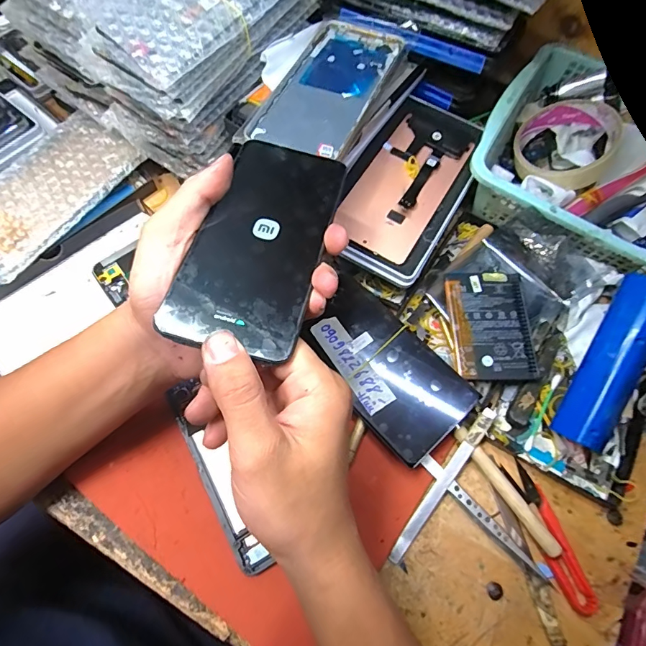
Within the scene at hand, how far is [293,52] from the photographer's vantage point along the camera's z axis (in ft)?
1.202

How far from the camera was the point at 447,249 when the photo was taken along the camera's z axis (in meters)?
0.395

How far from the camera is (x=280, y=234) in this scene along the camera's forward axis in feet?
0.844

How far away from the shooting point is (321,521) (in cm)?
20.3

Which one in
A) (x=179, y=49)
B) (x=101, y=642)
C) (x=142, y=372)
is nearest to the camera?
(x=142, y=372)

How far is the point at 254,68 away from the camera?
0.356 metres

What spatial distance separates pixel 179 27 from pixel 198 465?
31.5 cm

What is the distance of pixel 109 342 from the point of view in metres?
0.248

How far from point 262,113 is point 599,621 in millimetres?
439

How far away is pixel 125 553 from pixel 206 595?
64 mm

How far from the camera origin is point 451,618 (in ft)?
0.944

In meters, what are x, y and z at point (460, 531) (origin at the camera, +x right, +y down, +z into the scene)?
(0.101, 0.153, 0.310)

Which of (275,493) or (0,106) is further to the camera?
(0,106)

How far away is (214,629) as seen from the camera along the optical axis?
11.07 inches

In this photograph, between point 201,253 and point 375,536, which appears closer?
point 201,253

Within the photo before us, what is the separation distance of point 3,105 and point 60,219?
0.189 meters

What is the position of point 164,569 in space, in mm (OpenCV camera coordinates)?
(-110, 170, 291)

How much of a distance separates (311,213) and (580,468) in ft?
0.915

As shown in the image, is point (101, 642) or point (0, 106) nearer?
point (101, 642)

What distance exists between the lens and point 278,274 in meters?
0.242

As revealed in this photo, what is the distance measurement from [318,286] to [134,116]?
0.242 meters

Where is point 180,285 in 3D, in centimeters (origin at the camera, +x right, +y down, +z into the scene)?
(-7.7, -2.0, 22.9)

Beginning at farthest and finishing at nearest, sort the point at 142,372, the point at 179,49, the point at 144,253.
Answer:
1. the point at 179,49
2. the point at 142,372
3. the point at 144,253
